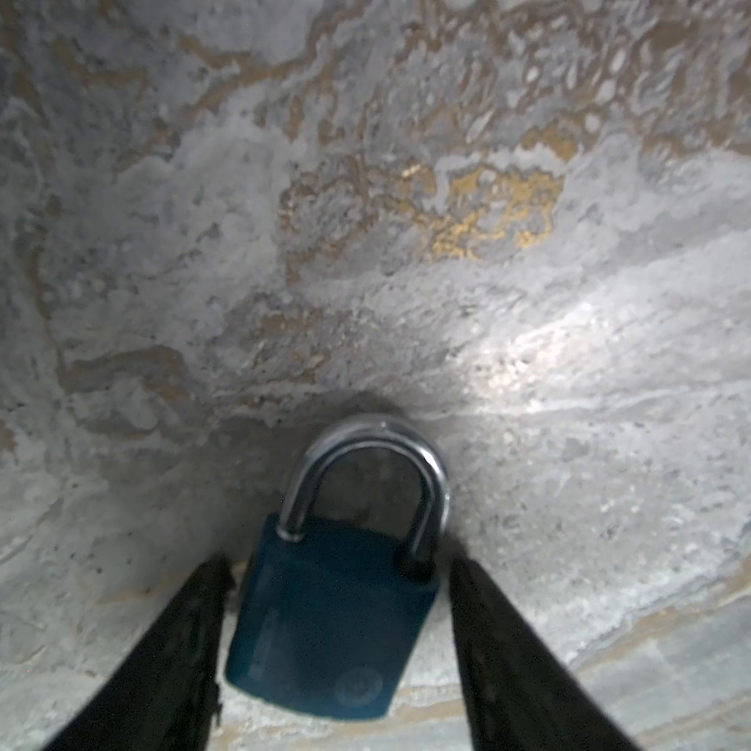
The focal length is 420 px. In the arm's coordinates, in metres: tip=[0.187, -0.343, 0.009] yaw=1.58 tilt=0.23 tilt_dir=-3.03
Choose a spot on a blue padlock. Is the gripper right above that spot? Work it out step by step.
Blue padlock: at (329, 618)
Spot straight below the gripper: (337, 595)
Error right in the picture ≈ -0.001 m
Error up in the picture ≈ 0.005 m (as if seen from straight overhead; perspective puts the point's pixel below the landing spot)
Picture right, in the arm's axes = (cos(yaw), sin(yaw)) = (cos(1.58), sin(1.58)) = (-0.009, 1.000)
Picture up, in the arm's axes = (-sin(yaw), cos(yaw)) = (-1.000, -0.009)
Move = error right * picture right + error up * picture up = -0.001 * (-0.009, 1.000) + 0.005 * (-1.000, -0.009) = (-0.005, -0.001) m
Goal = tip + move = (0.187, -0.343) + (-0.005, -0.001) = (0.182, -0.344) m
Distance to move = sqrt((-0.005)^2 + (-0.001)^2) = 0.005 m
Lined up (within 0.02 m)? 0.005 < 0.02, so yes
